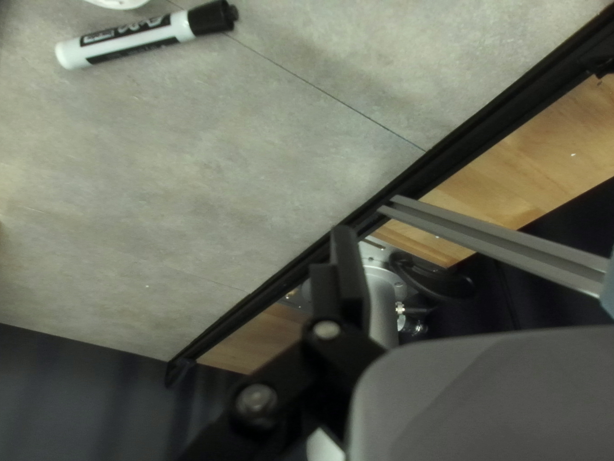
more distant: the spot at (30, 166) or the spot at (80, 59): the spot at (30, 166)
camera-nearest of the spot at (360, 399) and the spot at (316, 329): the spot at (360, 399)
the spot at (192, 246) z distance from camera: 50 cm
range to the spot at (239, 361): 80 cm
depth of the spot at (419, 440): 7 cm
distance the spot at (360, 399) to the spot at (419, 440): 1 cm
